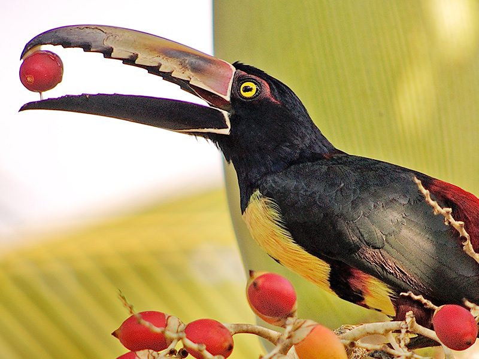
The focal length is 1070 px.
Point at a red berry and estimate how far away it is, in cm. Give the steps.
Position in the image: (142, 332)
Endpoints: (111, 334), (164, 326)
Apparent size = sqrt((164 - 111)**2 + (334 - 326)**2) = 54 px
True size ~ 2.8 cm
Depth = focal length * true size / apparent size = 1070 * 2.8 / 54 = 55.5 cm
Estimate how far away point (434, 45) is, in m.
0.768
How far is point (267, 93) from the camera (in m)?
0.747
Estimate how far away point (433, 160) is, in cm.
76.1
